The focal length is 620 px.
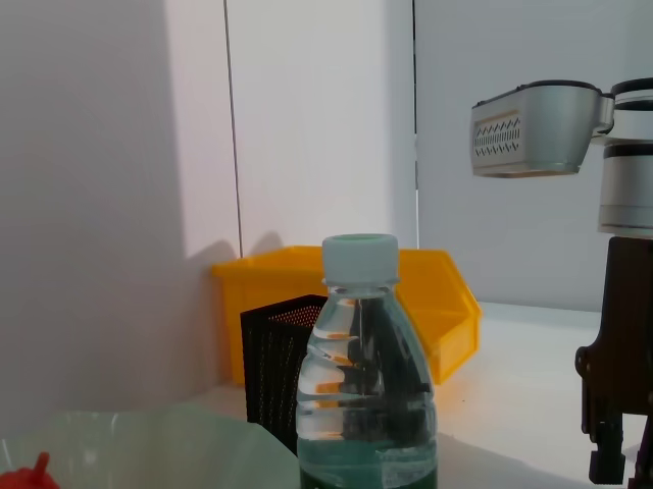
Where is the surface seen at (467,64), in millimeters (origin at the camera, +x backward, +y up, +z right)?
(-912, 267, 217)

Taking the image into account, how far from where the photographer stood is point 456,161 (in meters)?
0.940

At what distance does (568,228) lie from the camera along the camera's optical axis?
0.863 meters

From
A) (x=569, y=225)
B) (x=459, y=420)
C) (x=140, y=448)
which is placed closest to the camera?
(x=140, y=448)

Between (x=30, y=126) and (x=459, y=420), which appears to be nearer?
(x=30, y=126)

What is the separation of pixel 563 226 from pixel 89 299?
0.646 meters

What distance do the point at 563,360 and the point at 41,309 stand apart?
500mm

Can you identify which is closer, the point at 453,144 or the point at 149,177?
the point at 149,177

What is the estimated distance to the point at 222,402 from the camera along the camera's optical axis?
1.852ft

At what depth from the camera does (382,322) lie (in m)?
0.249

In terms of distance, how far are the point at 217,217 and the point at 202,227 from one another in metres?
0.023

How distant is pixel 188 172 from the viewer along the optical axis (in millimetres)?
569

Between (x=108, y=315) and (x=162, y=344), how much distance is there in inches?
2.57

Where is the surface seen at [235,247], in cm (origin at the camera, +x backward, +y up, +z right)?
(-62.6, 0.0, -8.5)

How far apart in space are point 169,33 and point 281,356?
31.5cm

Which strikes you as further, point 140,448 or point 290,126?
point 290,126

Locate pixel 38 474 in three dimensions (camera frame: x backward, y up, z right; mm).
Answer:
(-270, -98, -121)

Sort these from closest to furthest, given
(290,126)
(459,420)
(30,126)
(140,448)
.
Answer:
(140,448), (30,126), (459,420), (290,126)

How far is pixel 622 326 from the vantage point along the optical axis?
0.318m

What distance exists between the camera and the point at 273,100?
0.672 meters

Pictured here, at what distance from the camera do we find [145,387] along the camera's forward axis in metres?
0.536

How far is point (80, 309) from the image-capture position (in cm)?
47.9

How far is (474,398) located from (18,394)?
36.8cm
